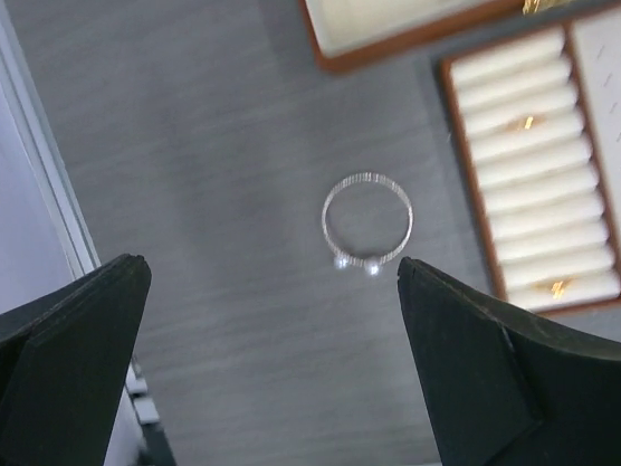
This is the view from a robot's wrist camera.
Q: Splitting the photo down the middle, which half would be safe to throw away if the part of the brown jewelry box at <487, 1> is needed, left or right?
A: left
Q: Would the part of the brown jewelry box at <487, 1> survive a crop that discards the left half of the image?
A: yes
